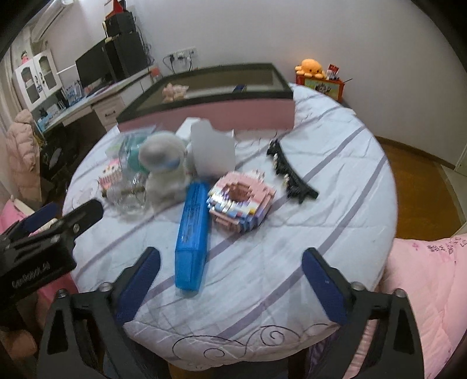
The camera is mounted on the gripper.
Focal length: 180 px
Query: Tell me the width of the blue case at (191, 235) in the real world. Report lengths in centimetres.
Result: Maybe 2.6 centimetres.
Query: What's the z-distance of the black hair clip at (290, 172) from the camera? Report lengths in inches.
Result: Somewhere near 6.7 inches.
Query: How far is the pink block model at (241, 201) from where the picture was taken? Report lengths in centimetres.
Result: Maybe 15.0 centimetres.
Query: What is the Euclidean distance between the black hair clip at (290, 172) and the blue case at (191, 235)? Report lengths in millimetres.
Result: My estimate is 111 millimetres.
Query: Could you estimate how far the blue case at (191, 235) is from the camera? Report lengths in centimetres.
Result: It's about 14.0 centimetres away.
